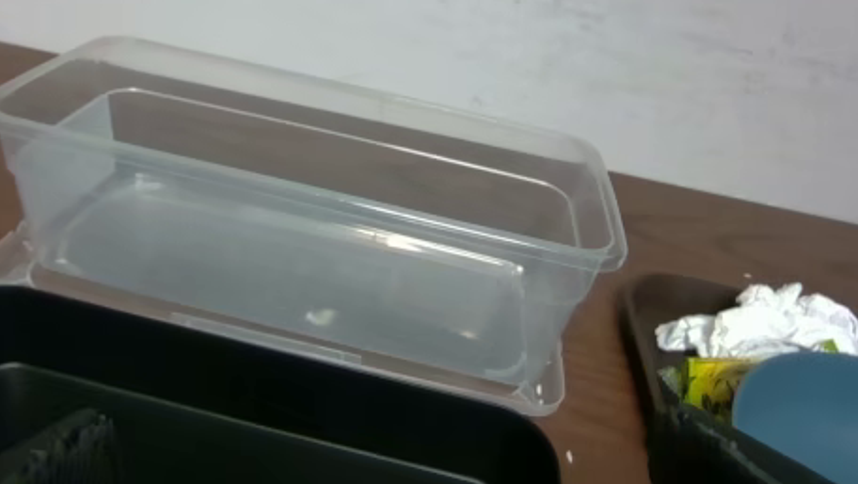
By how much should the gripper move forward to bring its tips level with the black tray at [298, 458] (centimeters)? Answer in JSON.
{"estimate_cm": 13.1}
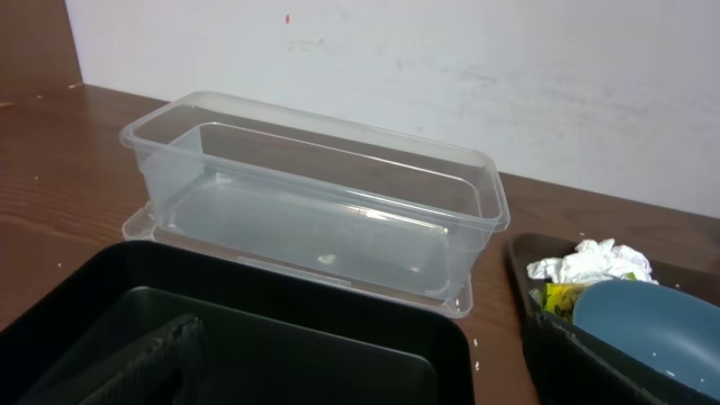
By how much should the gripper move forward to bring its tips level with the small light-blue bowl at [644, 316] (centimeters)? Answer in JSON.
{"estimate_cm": 17.4}
